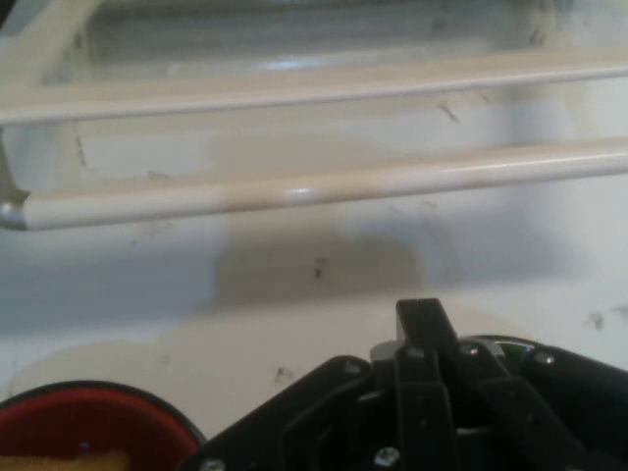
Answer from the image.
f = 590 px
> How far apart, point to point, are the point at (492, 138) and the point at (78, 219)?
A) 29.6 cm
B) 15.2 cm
A) 29.6 cm
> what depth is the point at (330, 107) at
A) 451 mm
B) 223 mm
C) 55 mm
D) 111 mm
A) 451 mm
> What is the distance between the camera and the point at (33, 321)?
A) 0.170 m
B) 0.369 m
B) 0.369 m
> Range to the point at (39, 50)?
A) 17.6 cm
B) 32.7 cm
B) 32.7 cm
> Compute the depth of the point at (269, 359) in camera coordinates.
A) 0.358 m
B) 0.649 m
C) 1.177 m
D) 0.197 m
A) 0.358 m
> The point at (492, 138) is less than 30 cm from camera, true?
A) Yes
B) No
B) No
